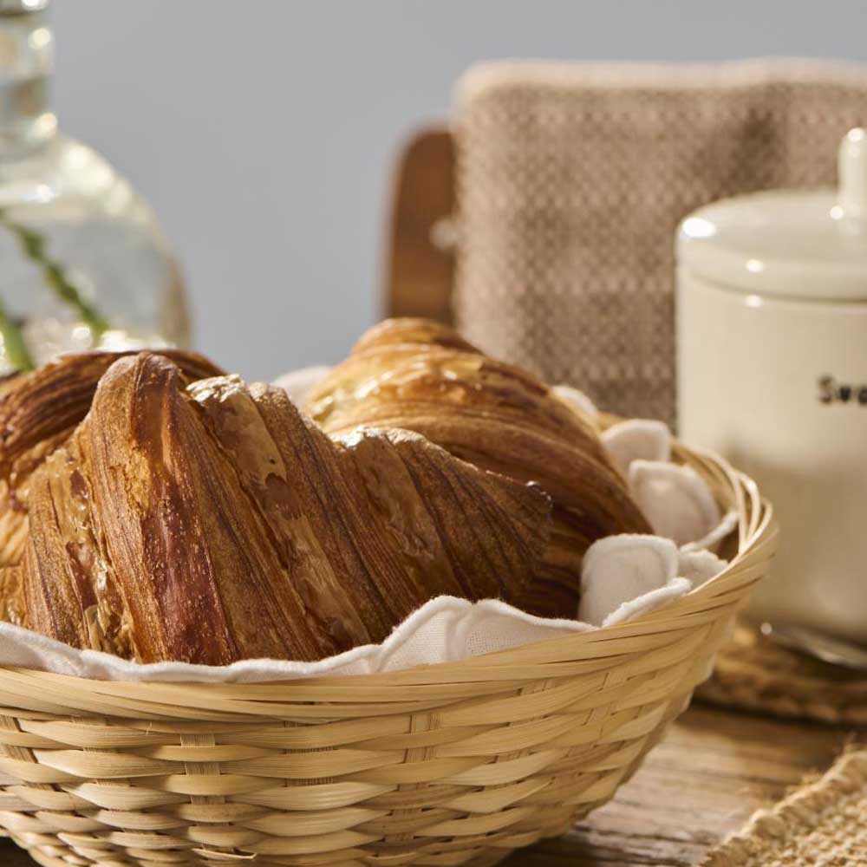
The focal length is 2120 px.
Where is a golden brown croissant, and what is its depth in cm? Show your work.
Position in the image: (485, 433)
Edge pixels: (361, 340), (649, 530)
Span in the image = √((649 − 361)² + (530 − 340)²) = 345 px
Real span ≈ 10.5 cm
Distance from the camera = focal length × real span / span in the image = 2120 × 10.5 / 345 = 64.5 cm
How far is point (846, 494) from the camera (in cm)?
68.5
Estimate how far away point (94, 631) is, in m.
0.586
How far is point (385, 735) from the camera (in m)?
0.560
